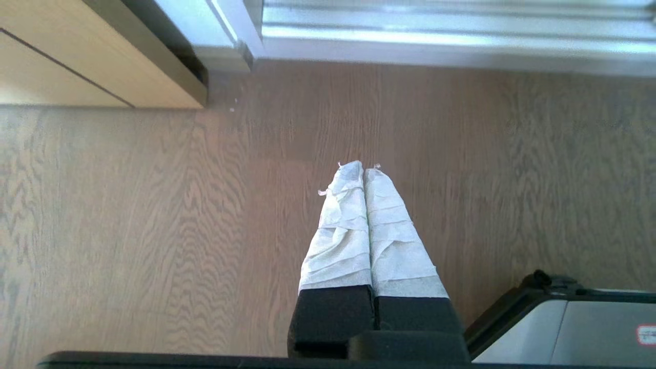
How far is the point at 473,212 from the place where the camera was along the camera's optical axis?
0.652m

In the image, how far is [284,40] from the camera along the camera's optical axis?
65.6 cm

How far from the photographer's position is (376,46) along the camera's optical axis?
0.652m

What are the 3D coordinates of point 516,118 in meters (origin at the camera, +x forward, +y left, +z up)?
(0.671, -0.380, 0.145)

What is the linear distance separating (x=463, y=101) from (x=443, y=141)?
0.096 meters

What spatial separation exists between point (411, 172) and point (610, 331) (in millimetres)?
385

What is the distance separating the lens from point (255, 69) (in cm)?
71.1

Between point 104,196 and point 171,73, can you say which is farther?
point 104,196

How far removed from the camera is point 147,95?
2.025 ft

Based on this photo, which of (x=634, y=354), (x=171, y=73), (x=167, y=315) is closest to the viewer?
(x=634, y=354)

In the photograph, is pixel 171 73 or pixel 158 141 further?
pixel 158 141

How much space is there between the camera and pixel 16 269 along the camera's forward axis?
690 millimetres

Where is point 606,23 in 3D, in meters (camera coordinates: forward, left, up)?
(0.612, -0.514, 0.310)

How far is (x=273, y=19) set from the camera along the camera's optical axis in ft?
2.138

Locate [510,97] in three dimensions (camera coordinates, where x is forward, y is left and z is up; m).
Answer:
(0.677, -0.372, 0.191)

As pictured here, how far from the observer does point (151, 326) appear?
659mm

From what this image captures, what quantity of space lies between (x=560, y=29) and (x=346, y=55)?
0.404 m

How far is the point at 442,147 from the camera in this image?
671 millimetres

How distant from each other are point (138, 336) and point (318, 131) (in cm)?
55.1

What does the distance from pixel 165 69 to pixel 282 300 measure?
460 mm

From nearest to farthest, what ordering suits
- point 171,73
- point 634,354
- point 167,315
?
1. point 634,354
2. point 171,73
3. point 167,315

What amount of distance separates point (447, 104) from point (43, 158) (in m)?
0.876
